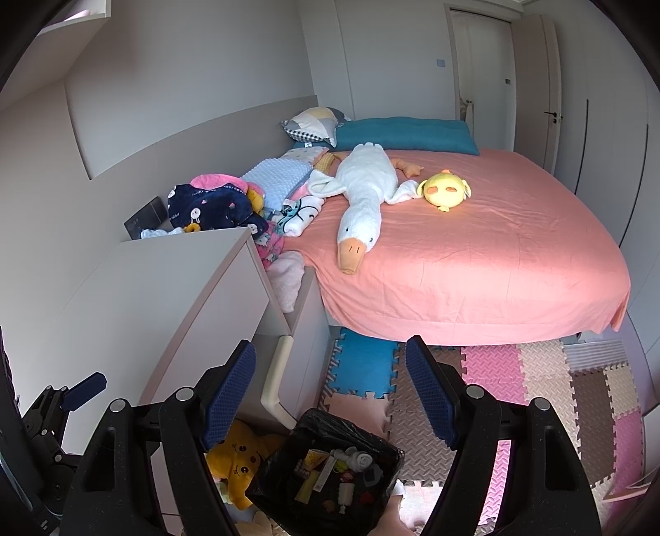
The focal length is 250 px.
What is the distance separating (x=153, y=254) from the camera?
17.15 inches

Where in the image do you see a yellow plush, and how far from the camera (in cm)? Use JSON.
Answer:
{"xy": [239, 458], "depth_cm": 64.1}

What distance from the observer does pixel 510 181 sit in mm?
1084

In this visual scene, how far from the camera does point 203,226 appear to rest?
2.054 feet

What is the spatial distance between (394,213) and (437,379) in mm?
908

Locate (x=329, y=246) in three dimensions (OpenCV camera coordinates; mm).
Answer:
(-2, -101, 822)

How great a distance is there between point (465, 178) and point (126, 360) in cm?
147.0

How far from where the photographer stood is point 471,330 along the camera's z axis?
85.4cm

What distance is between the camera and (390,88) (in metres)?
2.073

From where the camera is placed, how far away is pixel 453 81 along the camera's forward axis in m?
1.849

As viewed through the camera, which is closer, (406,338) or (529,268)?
(529,268)

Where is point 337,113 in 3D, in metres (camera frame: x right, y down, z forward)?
(0.058, -1.336, 1.752)

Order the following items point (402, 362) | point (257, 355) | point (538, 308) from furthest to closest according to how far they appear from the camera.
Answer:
point (402, 362), point (538, 308), point (257, 355)

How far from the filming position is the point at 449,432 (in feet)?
0.230

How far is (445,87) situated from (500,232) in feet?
7.482

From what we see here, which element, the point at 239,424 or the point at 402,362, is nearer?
the point at 239,424

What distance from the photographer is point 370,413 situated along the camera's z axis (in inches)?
33.02

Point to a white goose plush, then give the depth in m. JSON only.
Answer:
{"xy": [363, 198], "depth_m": 0.866}

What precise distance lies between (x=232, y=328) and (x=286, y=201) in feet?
2.024

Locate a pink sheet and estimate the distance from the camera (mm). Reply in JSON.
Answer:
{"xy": [474, 256], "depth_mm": 717}
